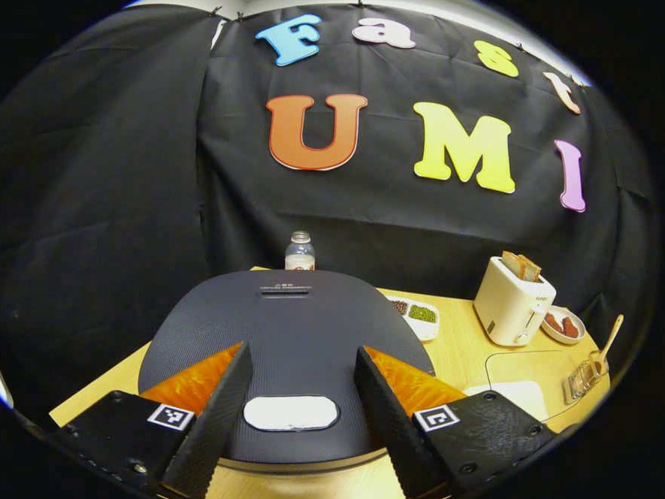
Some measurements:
If you measured straight from the spot at pixel column 253, row 231 to the spot at pixel column 411, row 375 with a ruler, what would you get? Tell me briefly. -> Approximately 76.4 cm.
Is the spot at pixel column 421, row 202 at less than 100 cm from the camera? -> Yes.
Given the spot at pixel column 409, row 303 and the spot at pixel column 361, row 134, return the one farther from the camera. Tell me briefly. -> the spot at pixel column 361, row 134
How distant is the spot at pixel column 409, row 303 from the spot at pixel column 361, row 134? Tell me briefly. -> Estimated: 56.4 cm.
depth of the spot at pixel column 351, row 335
Answer in a sentence. -> The spot at pixel column 351, row 335 sits about 16.9 cm away.
Between the spot at pixel column 253, row 231 and the spot at pixel column 411, row 375, what's closest to the camera? Answer in a sentence. -> The spot at pixel column 411, row 375 is nearer.
Quick one: depth of the spot at pixel column 325, row 213? Tell me briefly. -> Looks like 72.2 cm.
